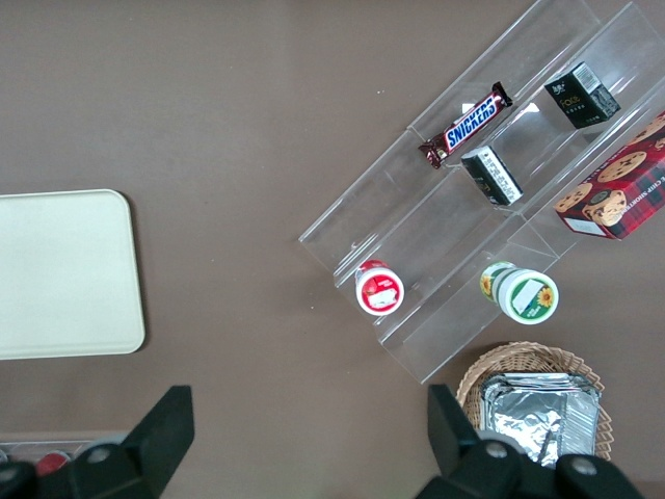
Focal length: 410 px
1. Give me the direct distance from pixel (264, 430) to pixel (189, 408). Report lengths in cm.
57.3 centimeters
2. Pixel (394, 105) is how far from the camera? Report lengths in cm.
57.9 centimeters
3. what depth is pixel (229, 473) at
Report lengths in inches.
26.1 inches
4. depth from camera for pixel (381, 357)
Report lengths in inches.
25.1 inches
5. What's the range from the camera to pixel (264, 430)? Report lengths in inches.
25.7 inches
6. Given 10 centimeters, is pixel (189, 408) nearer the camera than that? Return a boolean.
false
